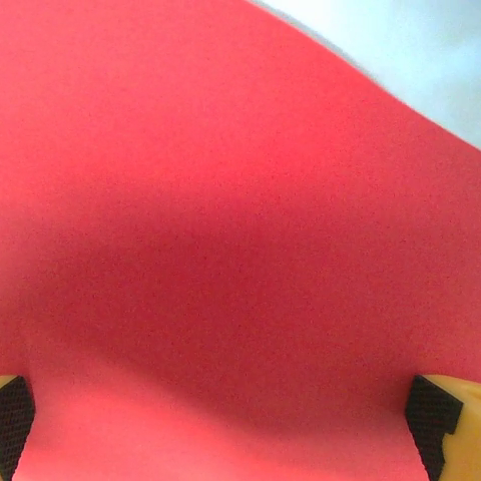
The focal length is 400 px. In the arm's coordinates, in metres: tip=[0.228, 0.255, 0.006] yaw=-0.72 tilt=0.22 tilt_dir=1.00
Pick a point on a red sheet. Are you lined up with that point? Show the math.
Red sheet: at (170, 217)
Where the gripper would land: (221, 393)
Gap right in the picture: about -0.011 m
Gap up in the picture: about 0.043 m
Picture right, in the arm's axes = (cos(yaw), sin(yaw)) = (cos(-0.72), sin(-0.72)) = (0.752, -0.659)
Picture up, in the arm's axes = (-sin(yaw), cos(yaw)) = (0.659, 0.752)
Move = gap right * picture right + gap up * picture up = -0.011 * (0.752, -0.659) + 0.043 * (0.659, 0.752) = (0.020, 0.040) m
Goal = tip + move = (0.228, 0.255) + (0.020, 0.040) = (0.248, 0.295) m
Length of the move = sqrt(0.020^2 + 0.040^2) = 0.045 m
Lined up (within 0.02 m)? 0.045 >= 0.02, so no
